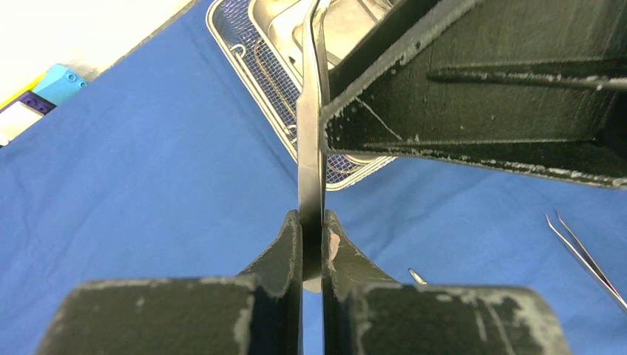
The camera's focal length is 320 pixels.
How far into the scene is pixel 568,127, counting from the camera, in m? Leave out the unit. 0.081
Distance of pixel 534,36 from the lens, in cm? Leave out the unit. 7.1
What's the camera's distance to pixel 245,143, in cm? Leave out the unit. 38.4
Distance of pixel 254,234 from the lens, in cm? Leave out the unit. 36.3
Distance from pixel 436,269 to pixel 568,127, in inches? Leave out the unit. 10.8
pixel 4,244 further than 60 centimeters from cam Nope
